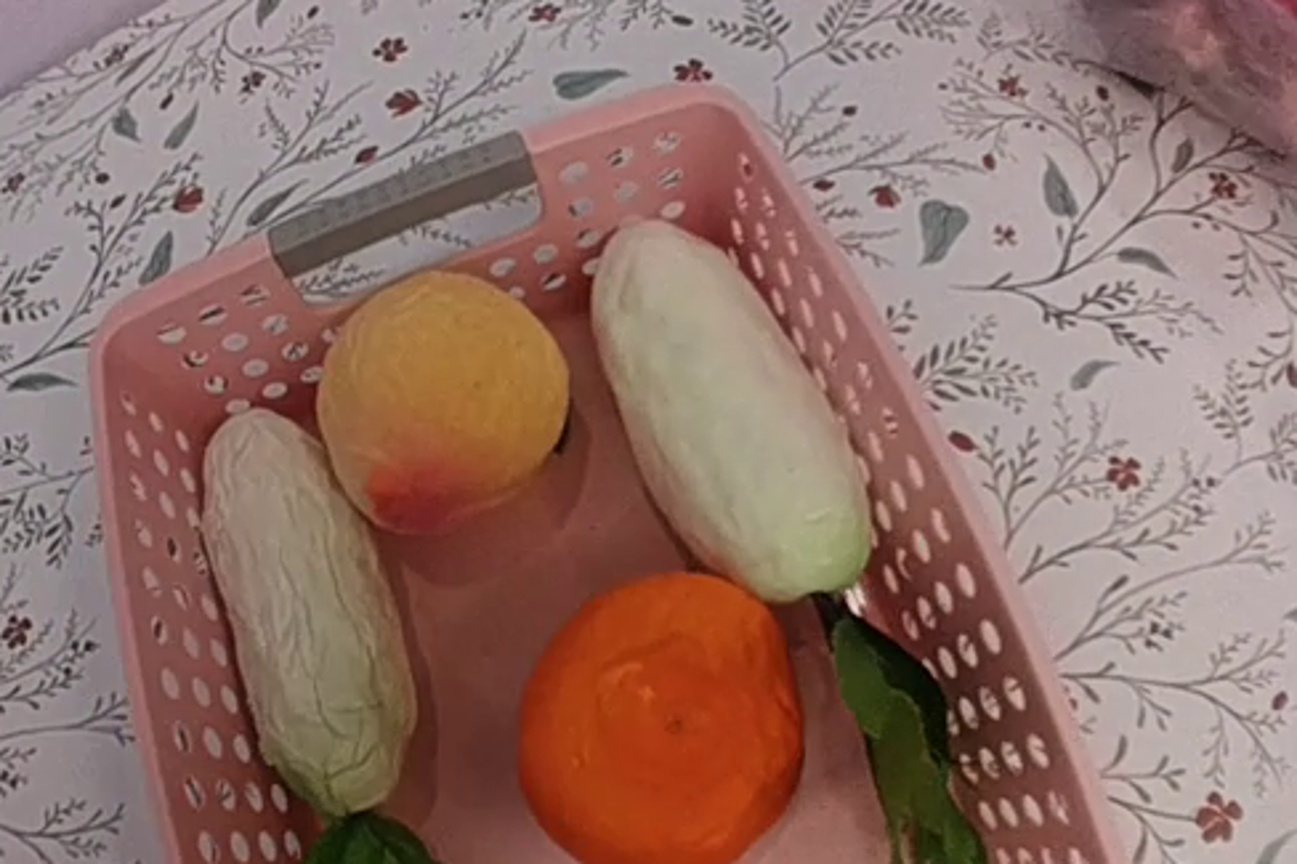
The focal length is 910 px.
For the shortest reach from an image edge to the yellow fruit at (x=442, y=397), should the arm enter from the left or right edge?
left
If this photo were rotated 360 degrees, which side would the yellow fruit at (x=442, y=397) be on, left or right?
left
